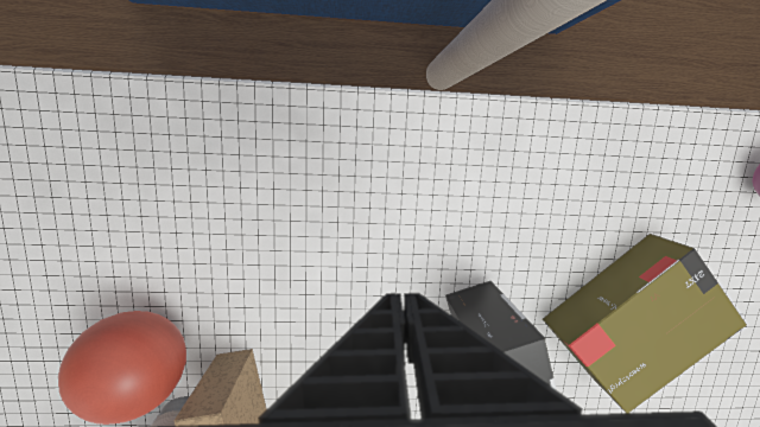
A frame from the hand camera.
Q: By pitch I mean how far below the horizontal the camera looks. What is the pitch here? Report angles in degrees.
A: 77°
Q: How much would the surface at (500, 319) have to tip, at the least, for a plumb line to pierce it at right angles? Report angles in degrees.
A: 90°
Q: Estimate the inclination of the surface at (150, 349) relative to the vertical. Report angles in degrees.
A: 24°
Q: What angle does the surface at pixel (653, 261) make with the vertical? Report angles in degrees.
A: 0°
